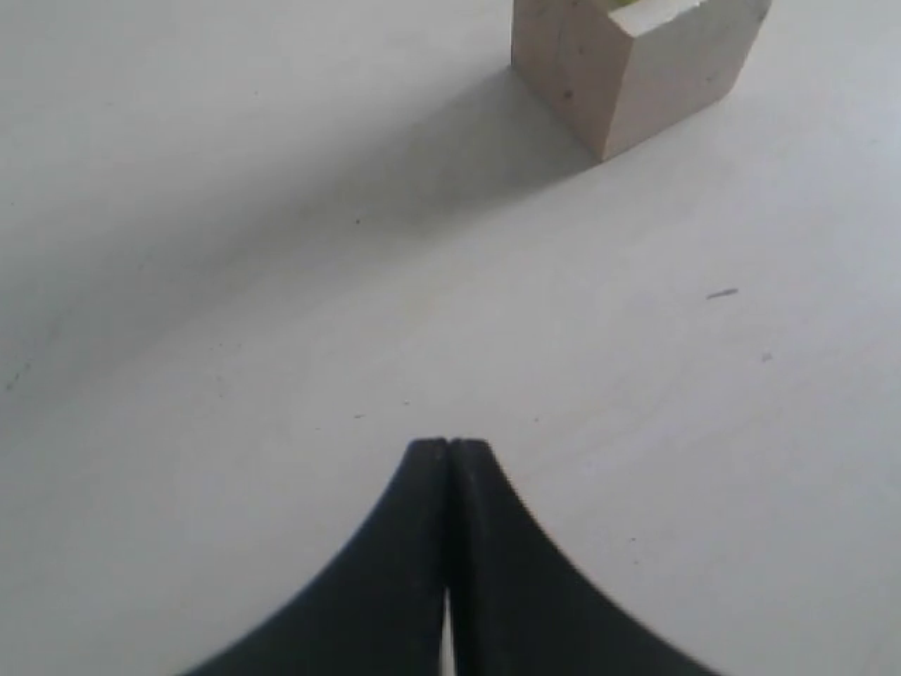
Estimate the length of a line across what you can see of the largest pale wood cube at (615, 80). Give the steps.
Physical size: about 9.9 cm
Edge pixels: (525, 80), (735, 80)
Apparent size = 735 - 525 = 210 px
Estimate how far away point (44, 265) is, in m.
0.321
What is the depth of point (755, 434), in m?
0.272
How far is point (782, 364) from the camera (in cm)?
28.4
